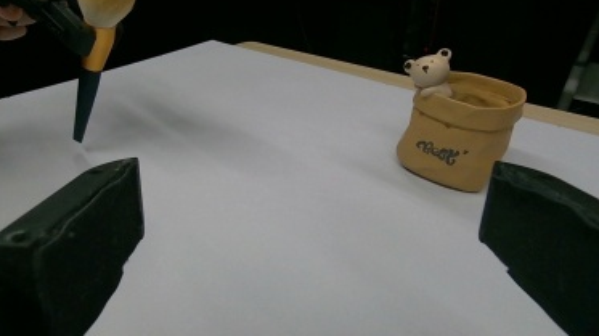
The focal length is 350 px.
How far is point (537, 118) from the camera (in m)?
0.42
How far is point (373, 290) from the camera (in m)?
0.21
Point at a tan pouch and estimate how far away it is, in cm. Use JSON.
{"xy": [455, 140], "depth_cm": 26.4}
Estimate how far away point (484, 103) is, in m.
0.29
